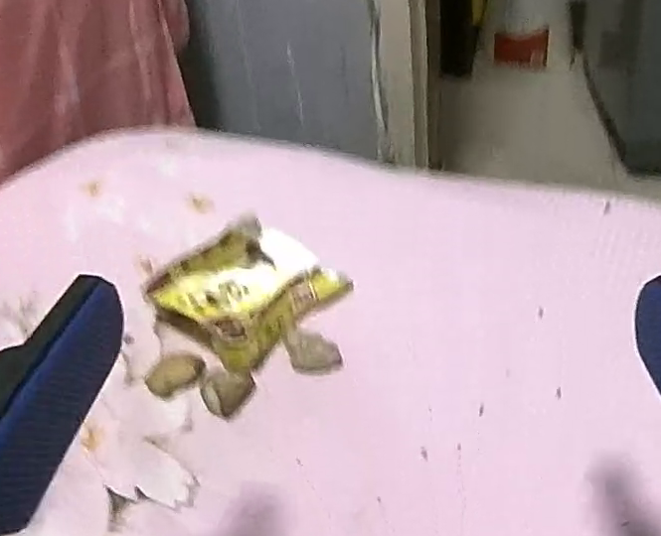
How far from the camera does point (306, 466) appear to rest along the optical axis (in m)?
0.20

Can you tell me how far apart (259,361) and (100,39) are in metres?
0.39

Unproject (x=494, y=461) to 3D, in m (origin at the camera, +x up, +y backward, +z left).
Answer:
(-0.065, -0.188, -0.051)

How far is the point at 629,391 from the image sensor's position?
193 mm

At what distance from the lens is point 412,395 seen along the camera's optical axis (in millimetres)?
217

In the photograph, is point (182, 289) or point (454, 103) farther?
point (454, 103)

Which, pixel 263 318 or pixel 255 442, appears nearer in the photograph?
pixel 255 442

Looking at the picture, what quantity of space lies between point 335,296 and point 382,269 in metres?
0.03

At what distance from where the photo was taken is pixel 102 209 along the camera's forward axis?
1.036 ft

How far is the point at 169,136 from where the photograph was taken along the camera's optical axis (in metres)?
0.38

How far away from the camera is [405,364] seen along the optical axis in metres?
0.23

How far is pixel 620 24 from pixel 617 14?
0.093 ft

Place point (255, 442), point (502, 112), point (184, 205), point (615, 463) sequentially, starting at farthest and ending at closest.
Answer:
point (502, 112) → point (184, 205) → point (255, 442) → point (615, 463)

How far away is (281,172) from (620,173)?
3.225 ft

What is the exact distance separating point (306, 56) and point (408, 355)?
53.3cm

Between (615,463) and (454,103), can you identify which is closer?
(615,463)

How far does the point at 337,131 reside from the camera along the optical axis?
29.23 inches

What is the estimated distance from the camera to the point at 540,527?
6.53 inches

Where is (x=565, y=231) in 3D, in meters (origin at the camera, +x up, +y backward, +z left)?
(0.013, -0.266, -0.107)

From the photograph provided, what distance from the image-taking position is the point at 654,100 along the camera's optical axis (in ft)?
3.12

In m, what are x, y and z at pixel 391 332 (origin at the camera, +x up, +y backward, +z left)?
(-0.026, -0.243, -0.024)

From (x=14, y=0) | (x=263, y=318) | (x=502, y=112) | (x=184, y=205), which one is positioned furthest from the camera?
(x=502, y=112)
